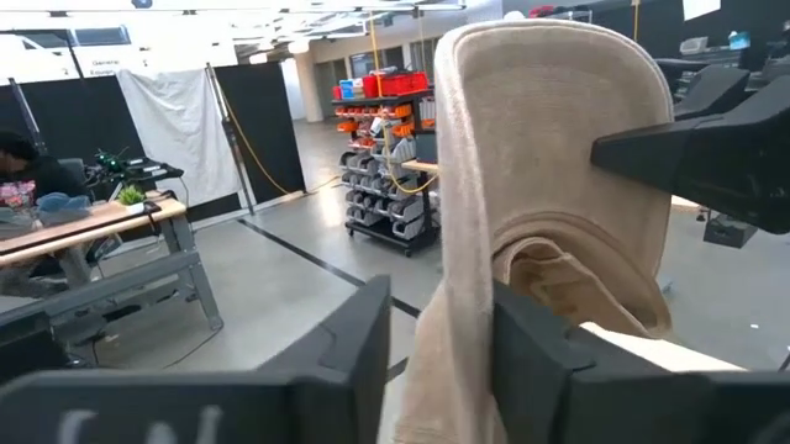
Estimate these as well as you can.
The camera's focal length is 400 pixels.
The estimated depth of the tan hat from the camera is 15.0 centimetres.
The alignment correction needed for the tan hat in the tool frame is 4.7 centimetres right and 5.4 centimetres up.
